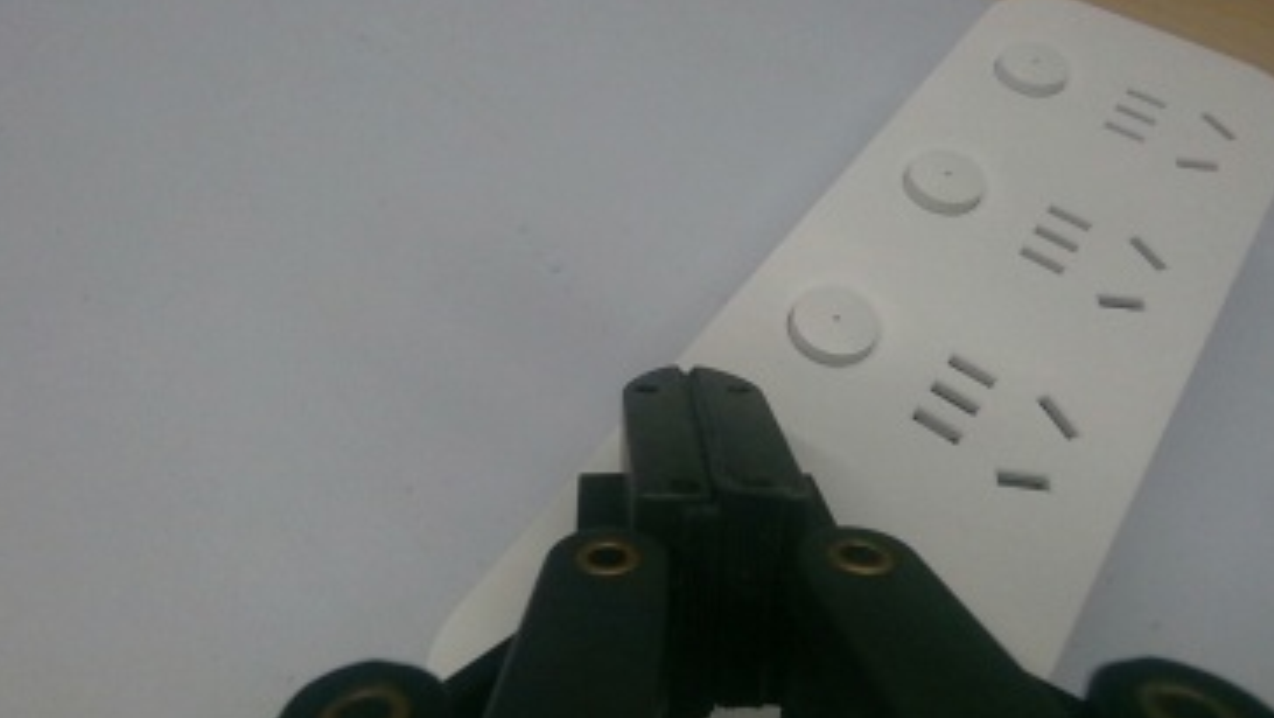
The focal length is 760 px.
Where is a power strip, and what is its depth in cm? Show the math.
Location: (964, 327)
Edge pixels: (865, 148), (1178, 396)
Size in the image = √((1178 − 865)² + (396 − 148)²) = 399 px
Actual size ≈ 6.8 cm
Depth = focal length × actual size / size in the image = 760 × 6.8 / 399 = 13.0 cm
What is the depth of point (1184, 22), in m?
0.247
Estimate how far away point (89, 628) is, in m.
0.130
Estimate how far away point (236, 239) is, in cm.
17.6
